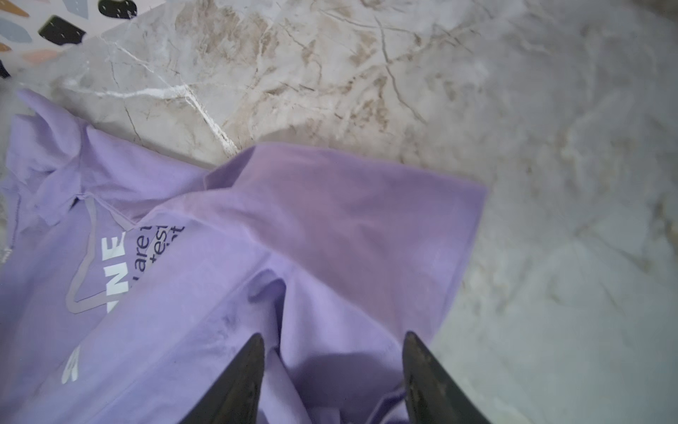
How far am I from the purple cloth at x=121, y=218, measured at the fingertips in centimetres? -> My estimate: 28.3 cm.
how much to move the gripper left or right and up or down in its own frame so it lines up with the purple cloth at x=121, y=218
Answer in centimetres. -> The gripper should go 22.7 cm to the left and 3.6 cm down.
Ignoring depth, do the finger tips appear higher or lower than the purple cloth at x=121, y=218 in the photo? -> In the photo, the finger tips appear lower than the purple cloth at x=121, y=218.
